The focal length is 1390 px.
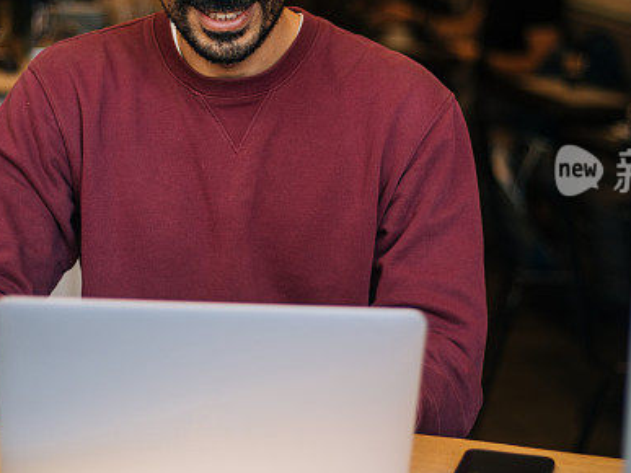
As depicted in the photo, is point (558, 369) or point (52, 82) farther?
point (558, 369)

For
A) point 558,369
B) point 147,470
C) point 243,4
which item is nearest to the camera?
point 147,470

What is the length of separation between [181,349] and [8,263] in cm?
67

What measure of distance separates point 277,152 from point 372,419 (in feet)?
2.44

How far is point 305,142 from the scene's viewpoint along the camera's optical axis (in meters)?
1.93

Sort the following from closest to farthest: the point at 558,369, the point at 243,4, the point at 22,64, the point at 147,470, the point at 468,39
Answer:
1. the point at 147,470
2. the point at 243,4
3. the point at 22,64
4. the point at 558,369
5. the point at 468,39

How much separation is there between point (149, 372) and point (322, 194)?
0.73 meters

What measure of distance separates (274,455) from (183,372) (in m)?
0.12

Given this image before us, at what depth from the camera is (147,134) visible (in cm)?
193

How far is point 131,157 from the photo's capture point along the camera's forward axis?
1.93 meters

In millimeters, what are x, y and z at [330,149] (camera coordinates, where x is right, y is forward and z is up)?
(20, 1924, 121)

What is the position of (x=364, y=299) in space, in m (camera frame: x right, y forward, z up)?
(0.07, 1.94, -0.09)

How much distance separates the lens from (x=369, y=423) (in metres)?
1.24

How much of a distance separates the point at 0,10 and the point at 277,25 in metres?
4.14

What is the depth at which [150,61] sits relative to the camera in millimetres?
1969

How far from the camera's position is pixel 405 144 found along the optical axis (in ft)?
6.23

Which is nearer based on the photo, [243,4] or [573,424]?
[243,4]

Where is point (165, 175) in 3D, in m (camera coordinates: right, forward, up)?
(-0.21, 1.92, 0.08)

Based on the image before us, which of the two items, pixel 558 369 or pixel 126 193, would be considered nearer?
pixel 126 193

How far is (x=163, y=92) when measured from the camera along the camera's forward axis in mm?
1944

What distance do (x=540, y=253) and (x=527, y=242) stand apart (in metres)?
0.14

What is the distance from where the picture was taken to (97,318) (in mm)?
1205

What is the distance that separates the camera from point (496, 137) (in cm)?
567
